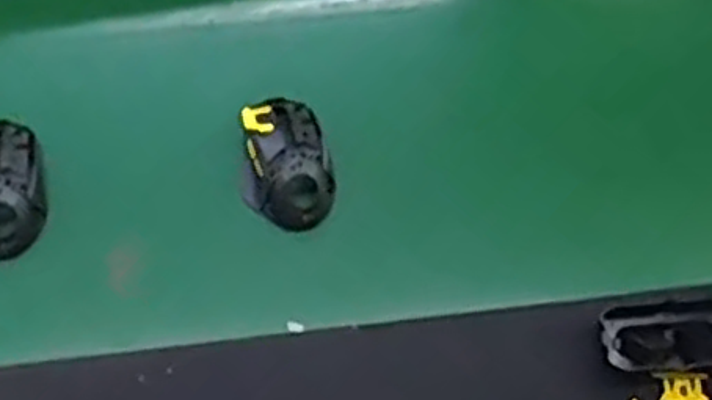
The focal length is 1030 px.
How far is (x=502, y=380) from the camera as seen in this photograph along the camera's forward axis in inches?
30.88

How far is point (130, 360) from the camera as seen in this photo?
31.40 inches

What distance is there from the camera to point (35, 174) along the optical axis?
0.84m

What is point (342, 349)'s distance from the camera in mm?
798

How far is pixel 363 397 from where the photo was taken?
777 mm

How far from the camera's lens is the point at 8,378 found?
2.579 ft

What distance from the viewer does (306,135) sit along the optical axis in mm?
866

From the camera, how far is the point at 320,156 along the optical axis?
85.3 cm

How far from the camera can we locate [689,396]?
2.587 feet

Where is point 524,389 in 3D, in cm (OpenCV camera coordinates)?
(13.0, 14.7, 78.4)
